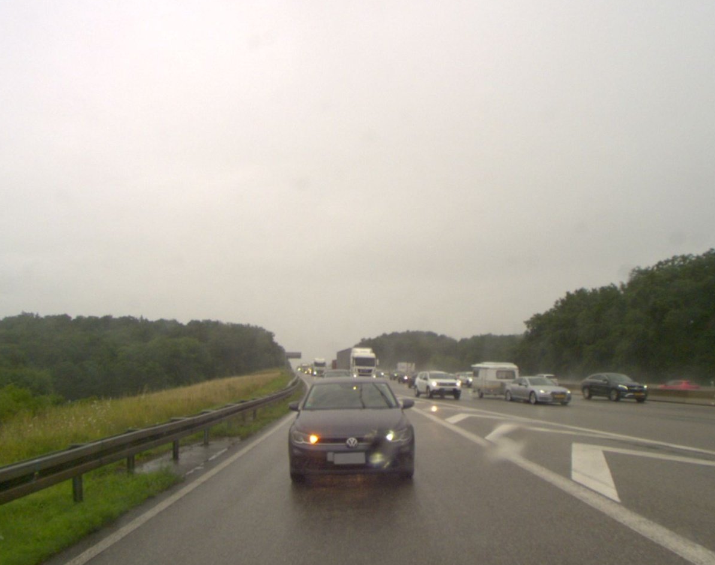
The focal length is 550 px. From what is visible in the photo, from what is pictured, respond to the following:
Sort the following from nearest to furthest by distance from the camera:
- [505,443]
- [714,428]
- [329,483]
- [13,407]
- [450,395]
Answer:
[329,483] → [505,443] → [714,428] → [13,407] → [450,395]

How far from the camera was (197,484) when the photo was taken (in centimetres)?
802

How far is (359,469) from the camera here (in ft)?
21.4

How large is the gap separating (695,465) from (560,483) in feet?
11.4

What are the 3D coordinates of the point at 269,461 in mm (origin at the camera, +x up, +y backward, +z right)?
(-3351, -9809, -1628)

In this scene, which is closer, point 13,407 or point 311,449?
point 311,449

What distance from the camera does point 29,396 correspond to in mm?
24205

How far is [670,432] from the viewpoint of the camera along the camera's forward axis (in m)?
13.8

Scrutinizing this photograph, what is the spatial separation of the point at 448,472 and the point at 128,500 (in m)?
4.73

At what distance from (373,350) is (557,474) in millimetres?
52695

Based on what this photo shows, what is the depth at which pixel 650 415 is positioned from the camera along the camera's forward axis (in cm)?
2035

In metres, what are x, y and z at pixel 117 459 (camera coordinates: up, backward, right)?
(-2.24, -6.62, -3.01)

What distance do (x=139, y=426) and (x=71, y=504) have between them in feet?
34.2

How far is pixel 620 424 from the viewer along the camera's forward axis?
1627cm

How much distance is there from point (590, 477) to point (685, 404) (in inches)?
1049

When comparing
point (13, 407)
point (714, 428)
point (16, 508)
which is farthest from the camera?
point (13, 407)

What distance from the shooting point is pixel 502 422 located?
16239 mm

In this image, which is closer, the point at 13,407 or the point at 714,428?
the point at 714,428

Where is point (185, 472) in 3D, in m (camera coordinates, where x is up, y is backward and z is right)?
(-3.22, -8.86, -2.91)

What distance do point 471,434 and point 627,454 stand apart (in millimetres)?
3966

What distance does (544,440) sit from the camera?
11818 millimetres

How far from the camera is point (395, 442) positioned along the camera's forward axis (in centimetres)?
762

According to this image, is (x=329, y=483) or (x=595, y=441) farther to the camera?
(x=595, y=441)
